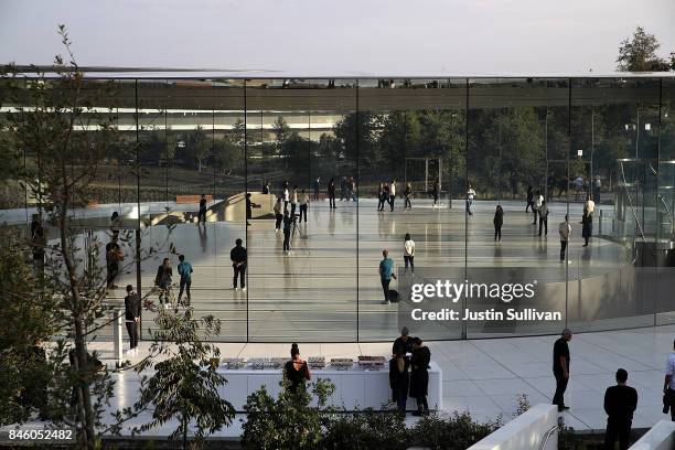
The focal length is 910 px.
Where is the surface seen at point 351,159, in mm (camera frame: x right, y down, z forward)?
(312, -1487, 20688)

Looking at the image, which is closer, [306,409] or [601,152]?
[306,409]

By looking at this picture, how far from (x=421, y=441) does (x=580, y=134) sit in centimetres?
1195

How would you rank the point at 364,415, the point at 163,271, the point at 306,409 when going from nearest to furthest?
the point at 306,409, the point at 364,415, the point at 163,271

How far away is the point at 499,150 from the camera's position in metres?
21.7

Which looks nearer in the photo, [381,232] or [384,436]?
[384,436]

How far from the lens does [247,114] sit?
805 inches

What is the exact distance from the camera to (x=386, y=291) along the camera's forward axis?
20875 millimetres

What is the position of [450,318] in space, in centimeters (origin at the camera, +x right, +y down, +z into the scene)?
(255, 211, 2062)

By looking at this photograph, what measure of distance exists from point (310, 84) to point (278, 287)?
15.4 ft

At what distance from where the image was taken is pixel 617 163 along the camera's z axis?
21641 millimetres

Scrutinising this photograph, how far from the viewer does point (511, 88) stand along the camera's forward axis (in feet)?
68.1

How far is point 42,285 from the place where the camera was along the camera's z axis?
7691mm

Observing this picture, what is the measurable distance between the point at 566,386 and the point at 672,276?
8409mm

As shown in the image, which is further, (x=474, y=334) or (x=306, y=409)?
(x=474, y=334)

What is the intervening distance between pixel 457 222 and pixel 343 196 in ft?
9.49

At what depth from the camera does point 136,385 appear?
50.9ft

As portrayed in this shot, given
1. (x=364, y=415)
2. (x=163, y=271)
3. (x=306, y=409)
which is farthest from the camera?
(x=163, y=271)

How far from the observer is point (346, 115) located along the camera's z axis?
20.7m

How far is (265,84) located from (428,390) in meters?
8.56

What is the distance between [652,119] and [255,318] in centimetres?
1027

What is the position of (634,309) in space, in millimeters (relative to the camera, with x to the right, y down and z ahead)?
(7061, 2004, 21688)

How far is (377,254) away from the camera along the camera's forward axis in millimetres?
21516
